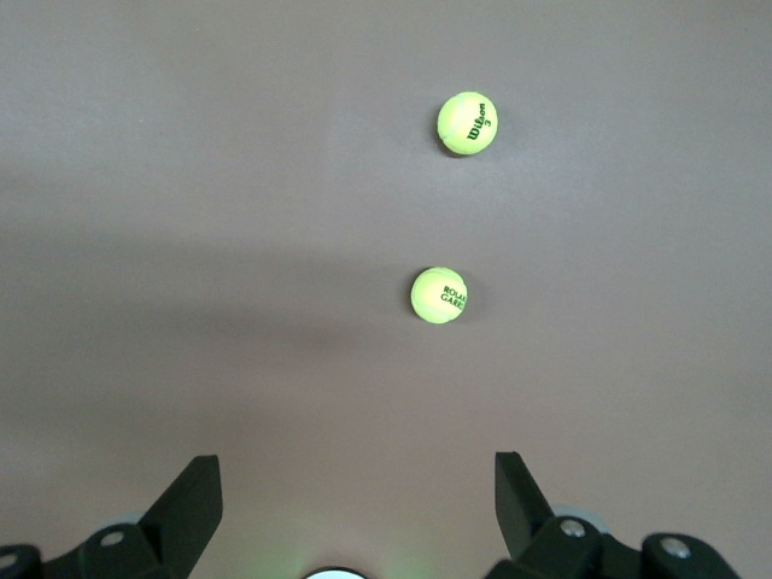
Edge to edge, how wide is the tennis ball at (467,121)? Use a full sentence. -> Width-wise, the tennis ball at (467,121) comes in at 6.6 centimeters.
